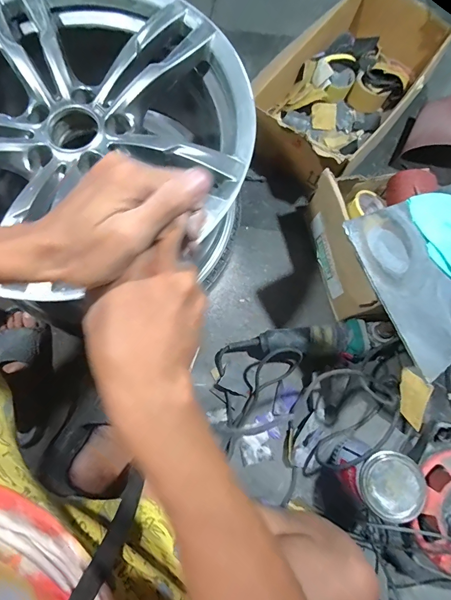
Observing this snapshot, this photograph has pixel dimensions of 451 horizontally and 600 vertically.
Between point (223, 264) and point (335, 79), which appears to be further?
point (335, 79)

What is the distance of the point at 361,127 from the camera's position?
0.85 m

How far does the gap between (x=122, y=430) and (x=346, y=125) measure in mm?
889

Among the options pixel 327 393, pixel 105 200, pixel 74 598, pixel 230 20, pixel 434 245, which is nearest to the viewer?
pixel 105 200

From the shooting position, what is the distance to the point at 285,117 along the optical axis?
2.563ft

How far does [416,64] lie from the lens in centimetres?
88.2

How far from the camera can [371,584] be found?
0.43 metres

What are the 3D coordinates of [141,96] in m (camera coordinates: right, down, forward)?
(-0.121, -0.290, 0.445)

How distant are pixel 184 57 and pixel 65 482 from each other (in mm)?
713

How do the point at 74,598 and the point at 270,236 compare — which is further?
the point at 270,236

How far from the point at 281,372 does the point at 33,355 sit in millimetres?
507

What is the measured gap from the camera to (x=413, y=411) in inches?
27.61

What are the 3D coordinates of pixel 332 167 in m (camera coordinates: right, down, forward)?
(0.211, -0.271, 0.674)

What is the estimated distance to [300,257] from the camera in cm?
79.7

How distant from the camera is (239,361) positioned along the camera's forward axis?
2.360 feet

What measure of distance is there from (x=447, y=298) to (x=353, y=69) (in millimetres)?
641

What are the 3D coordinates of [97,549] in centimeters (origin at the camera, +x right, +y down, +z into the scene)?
(-14.0, 26.8, 35.3)

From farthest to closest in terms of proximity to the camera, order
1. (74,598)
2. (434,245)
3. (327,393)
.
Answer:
(327,393)
(434,245)
(74,598)

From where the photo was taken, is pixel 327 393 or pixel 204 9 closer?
pixel 327 393

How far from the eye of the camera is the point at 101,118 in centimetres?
43.7

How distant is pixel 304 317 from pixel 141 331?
603mm

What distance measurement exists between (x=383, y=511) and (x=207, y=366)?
0.38m

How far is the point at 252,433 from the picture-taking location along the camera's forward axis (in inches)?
27.07
